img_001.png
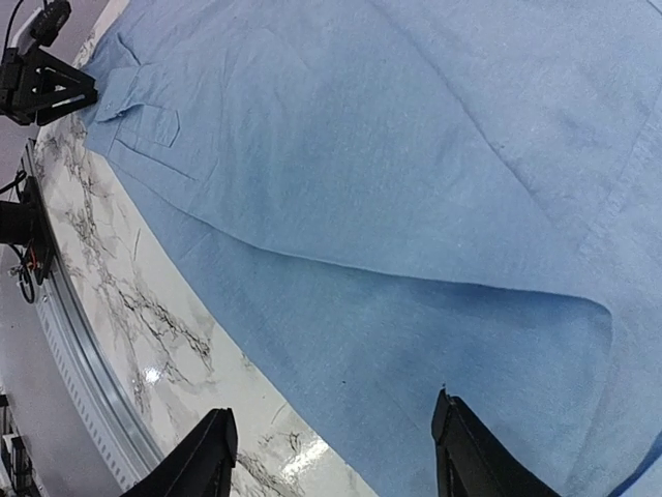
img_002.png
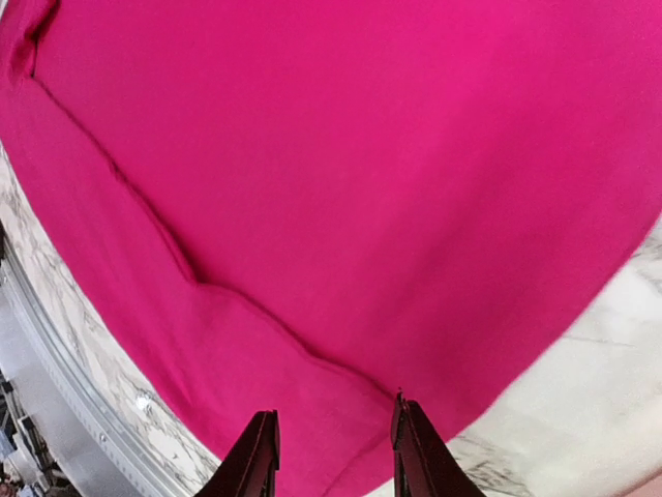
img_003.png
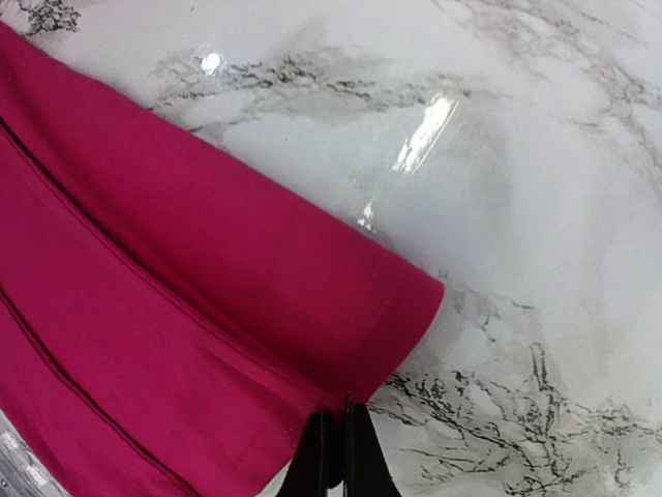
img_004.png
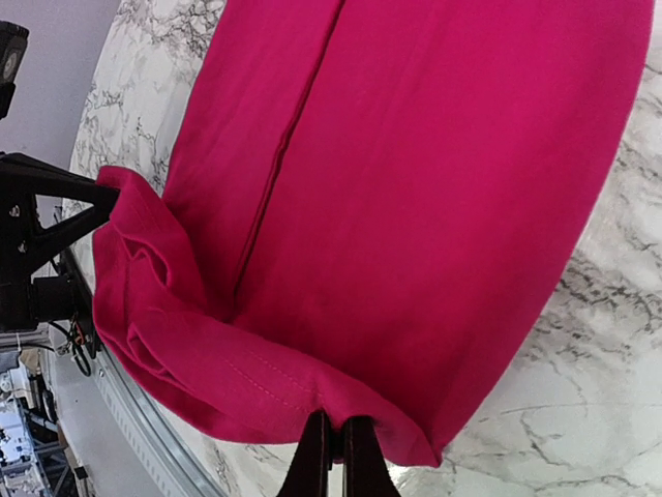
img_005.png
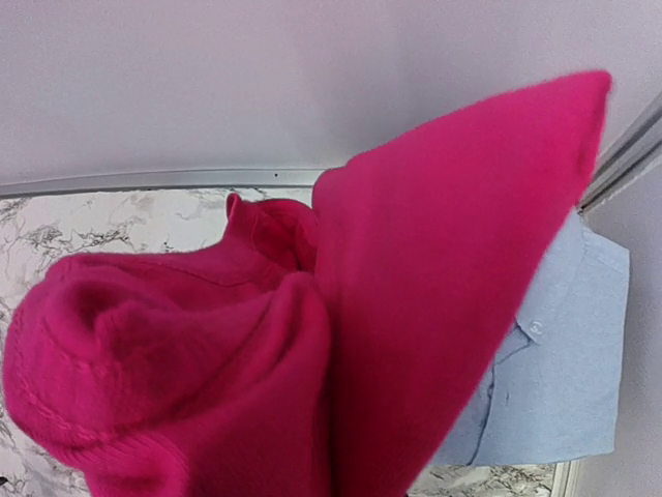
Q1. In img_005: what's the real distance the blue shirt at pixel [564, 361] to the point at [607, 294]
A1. Roughly 0.080 m.

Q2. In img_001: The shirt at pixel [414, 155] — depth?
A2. Roughly 0.176 m.

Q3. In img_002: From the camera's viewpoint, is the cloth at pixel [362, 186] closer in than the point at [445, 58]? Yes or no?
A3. No.

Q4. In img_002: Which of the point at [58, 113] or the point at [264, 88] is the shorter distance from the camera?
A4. The point at [264, 88].

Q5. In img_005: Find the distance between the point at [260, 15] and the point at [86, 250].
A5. Roughly 0.393 m.

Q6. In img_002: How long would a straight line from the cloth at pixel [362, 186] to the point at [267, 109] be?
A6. Roughly 0.051 m.

